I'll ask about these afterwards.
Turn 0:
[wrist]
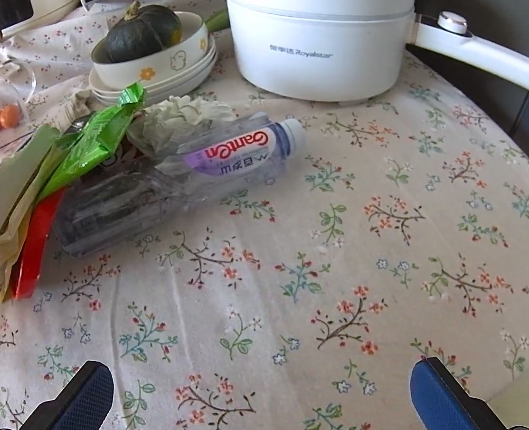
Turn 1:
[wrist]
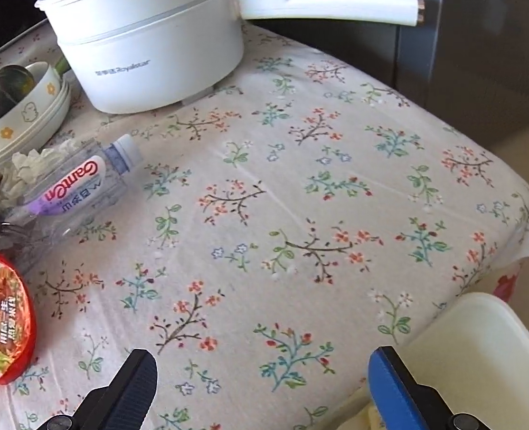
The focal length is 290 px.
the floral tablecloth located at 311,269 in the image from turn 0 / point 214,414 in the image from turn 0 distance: 5.1in
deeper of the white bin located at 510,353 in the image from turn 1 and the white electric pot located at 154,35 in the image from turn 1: the white electric pot
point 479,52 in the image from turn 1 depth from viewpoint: 16.3in
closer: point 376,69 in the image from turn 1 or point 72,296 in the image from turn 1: point 72,296 in the image from turn 1
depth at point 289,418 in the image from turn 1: 7.0in
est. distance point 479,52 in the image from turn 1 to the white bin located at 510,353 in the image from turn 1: 17.1in
